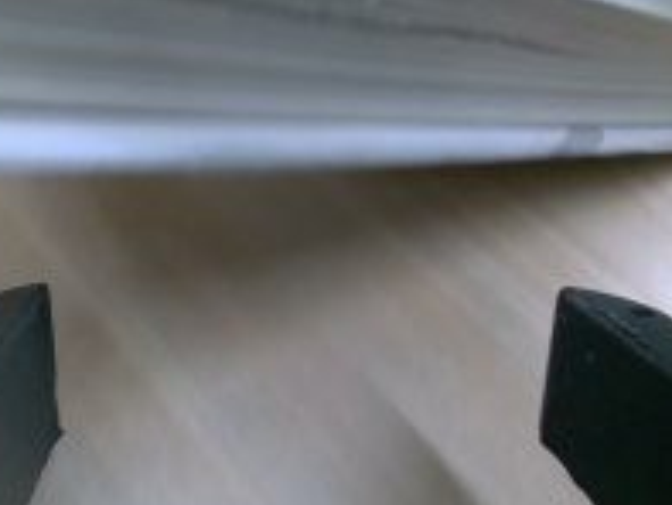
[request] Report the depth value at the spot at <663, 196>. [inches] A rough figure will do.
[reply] That's 7 inches.
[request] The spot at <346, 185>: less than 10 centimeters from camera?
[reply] No.
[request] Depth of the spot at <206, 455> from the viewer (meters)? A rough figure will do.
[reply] That's 0.11 meters.
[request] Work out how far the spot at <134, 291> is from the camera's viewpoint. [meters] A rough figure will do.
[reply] Roughly 0.12 meters.
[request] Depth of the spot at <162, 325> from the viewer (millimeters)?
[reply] Roughly 119 millimeters.
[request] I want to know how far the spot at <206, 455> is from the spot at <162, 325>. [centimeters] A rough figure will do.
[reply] Approximately 2 centimeters.
